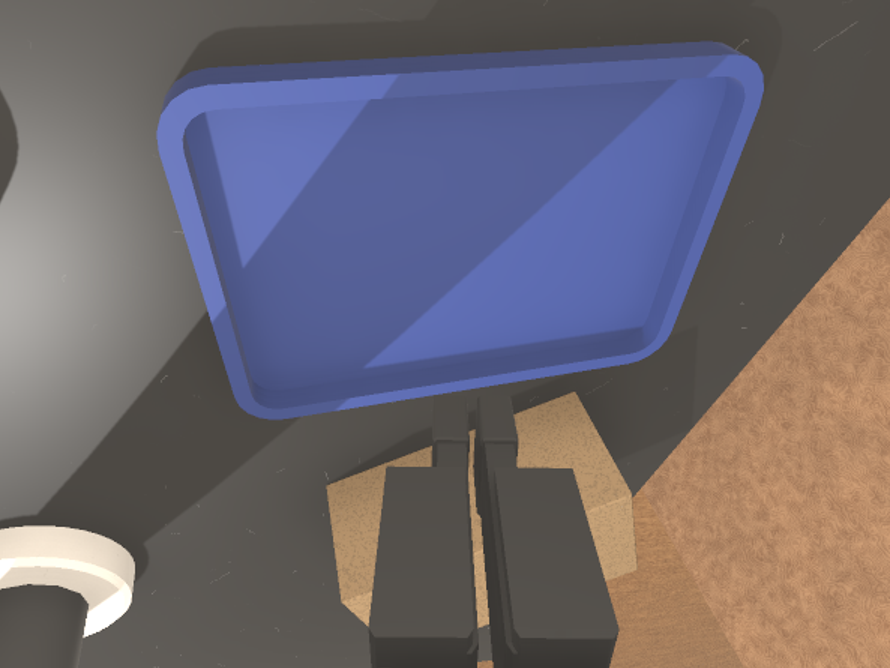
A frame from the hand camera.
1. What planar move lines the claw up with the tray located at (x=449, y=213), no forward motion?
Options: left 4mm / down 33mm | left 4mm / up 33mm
left 4mm / up 33mm
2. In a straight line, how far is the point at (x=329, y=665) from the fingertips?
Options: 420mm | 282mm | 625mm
420mm
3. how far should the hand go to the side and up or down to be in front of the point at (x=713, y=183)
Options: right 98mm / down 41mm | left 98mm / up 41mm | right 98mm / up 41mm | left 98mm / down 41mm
right 98mm / up 41mm
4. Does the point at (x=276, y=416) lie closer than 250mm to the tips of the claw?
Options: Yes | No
Yes
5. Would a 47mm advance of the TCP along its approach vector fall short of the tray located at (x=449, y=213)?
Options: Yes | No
Yes
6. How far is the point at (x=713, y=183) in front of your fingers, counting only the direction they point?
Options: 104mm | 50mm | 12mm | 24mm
104mm
